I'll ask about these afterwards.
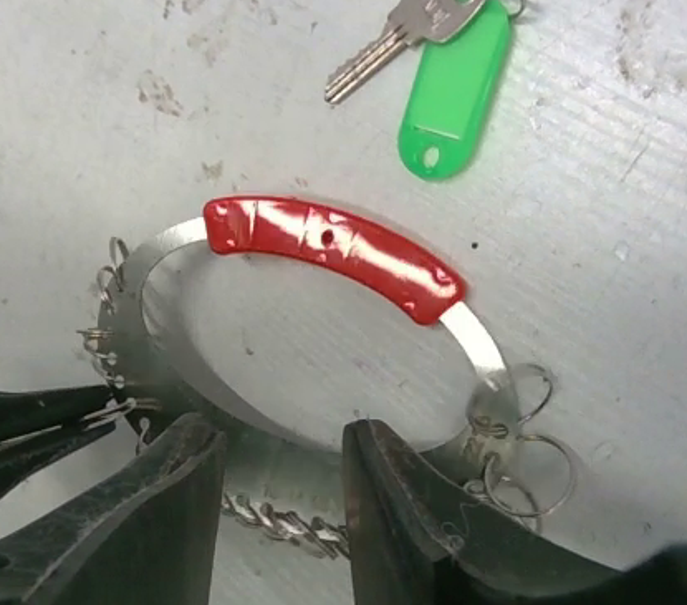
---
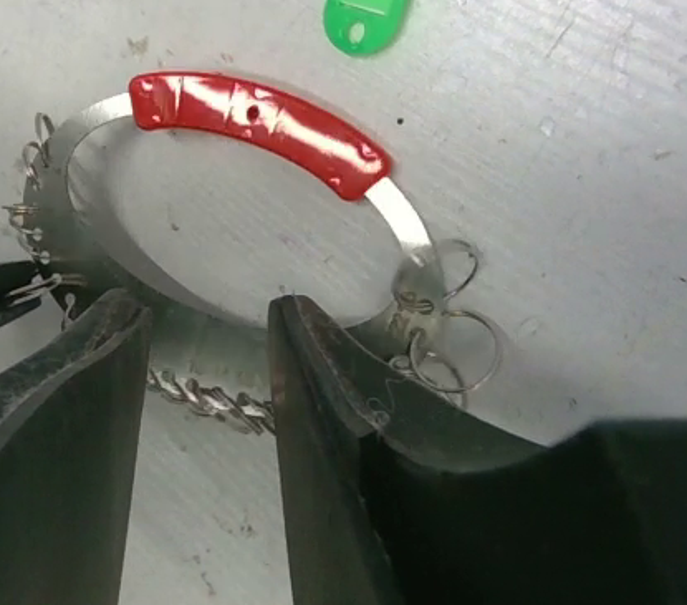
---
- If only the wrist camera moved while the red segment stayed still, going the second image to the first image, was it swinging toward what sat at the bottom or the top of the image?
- The top.
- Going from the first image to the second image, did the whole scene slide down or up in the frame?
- Up.
